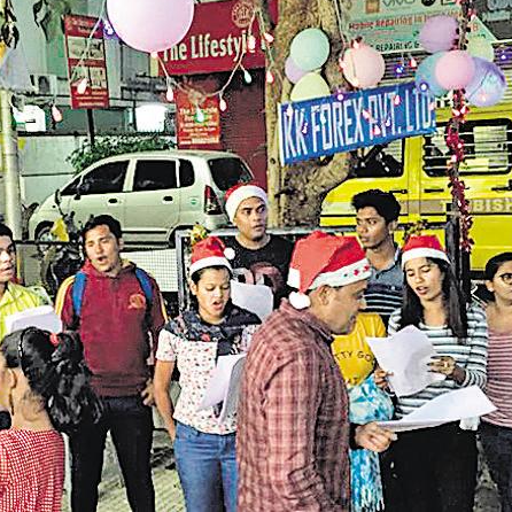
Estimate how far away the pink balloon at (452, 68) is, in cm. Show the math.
Endpoints: (434, 70), (475, 70)
Actual size ≈ 23.1 cm
Apparent size = 475 - 434 = 41 px
Focal length ≈ 910 px
Distance = focal length * actual size / apparent size = 910 * 23.1 / 41 = 512.7 cm
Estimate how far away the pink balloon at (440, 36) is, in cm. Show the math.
Endpoints: (418, 35), (459, 35)
Actual size ≈ 26.5 cm
Apparent size = 459 - 418 = 41 px
Distance = focal length * actual size / apparent size = 910 * 26.5 / 41 = 588.2 cm
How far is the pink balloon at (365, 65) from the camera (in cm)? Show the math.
Endpoints: (362, 41), (362, 89)
Actual size ≈ 26.5 cm
Apparent size = 89 - 41 = 48 px
Distance = focal length * actual size / apparent size = 910 * 26.5 / 48 = 502.4 cm
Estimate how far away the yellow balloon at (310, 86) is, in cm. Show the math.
Endpoints: (289, 95), (330, 88)
Actual size ≈ 22.4 cm
Apparent size = sqrt((330 - 289)^2 + (95 - 88)^2) = 42 px
Distance = focal length * actual size / apparent size = 910 * 22.4 / 42 = 485.3 cm
